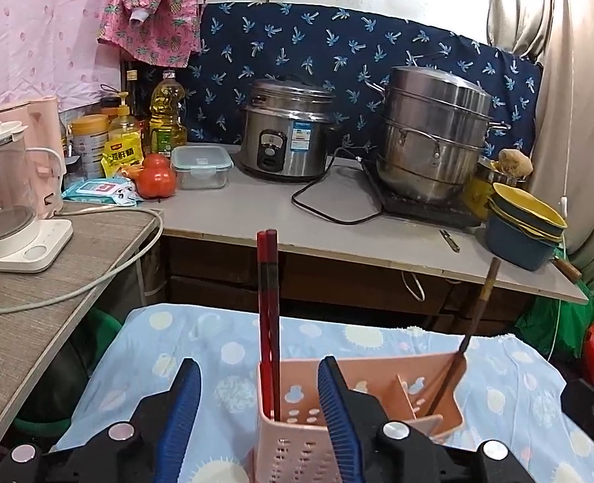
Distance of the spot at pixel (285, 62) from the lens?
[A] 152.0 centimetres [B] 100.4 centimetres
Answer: [B]
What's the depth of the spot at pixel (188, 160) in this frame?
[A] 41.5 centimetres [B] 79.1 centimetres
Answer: [B]
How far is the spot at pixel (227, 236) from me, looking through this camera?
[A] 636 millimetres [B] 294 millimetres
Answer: [A]
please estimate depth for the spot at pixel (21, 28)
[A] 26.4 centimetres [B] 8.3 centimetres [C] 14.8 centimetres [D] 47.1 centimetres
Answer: [D]
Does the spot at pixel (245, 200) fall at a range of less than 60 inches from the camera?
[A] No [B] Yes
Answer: [B]
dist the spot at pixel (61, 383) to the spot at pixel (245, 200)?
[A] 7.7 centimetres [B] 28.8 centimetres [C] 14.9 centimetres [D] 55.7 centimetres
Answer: [D]
